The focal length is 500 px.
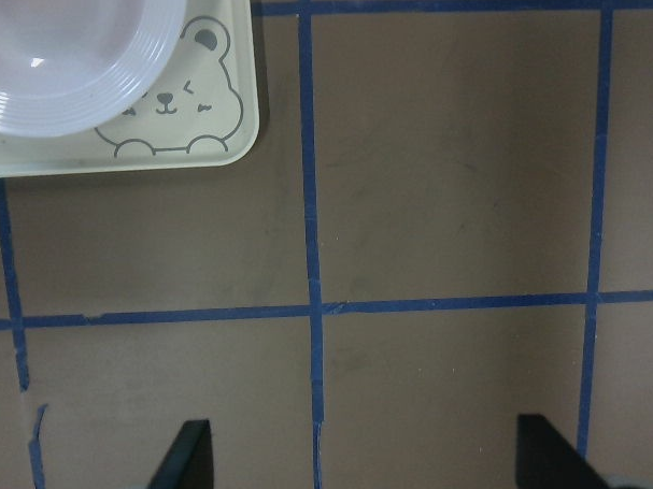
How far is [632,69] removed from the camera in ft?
1.294

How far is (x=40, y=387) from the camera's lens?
1.342 ft

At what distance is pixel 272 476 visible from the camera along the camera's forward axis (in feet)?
1.427

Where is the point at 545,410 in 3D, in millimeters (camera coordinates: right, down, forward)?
(192, 145, 437)

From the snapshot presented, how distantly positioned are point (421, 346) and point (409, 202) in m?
0.122

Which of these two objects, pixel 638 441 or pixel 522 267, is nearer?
pixel 522 267

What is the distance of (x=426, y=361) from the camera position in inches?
16.74

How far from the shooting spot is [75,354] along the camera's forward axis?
407 mm

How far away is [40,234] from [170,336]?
0.426 feet

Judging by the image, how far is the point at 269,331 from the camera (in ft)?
1.361

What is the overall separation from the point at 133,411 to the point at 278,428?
0.121 metres

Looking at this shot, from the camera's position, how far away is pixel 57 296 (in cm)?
40.0

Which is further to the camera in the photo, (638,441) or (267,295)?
(638,441)

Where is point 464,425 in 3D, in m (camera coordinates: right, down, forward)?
(0.120, 0.158, 0.435)

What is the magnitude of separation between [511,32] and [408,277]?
0.679 feet

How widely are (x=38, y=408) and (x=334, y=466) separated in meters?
0.254

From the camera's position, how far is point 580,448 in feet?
1.457

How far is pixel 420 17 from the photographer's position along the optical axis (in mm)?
382

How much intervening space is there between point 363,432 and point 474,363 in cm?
11.3

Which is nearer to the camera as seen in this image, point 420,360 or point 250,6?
point 250,6

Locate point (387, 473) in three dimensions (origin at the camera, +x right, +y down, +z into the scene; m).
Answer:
(0.054, 0.202, 0.440)

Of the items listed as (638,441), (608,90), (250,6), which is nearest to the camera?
(250,6)

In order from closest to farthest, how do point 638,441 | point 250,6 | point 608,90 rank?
1. point 250,6
2. point 608,90
3. point 638,441
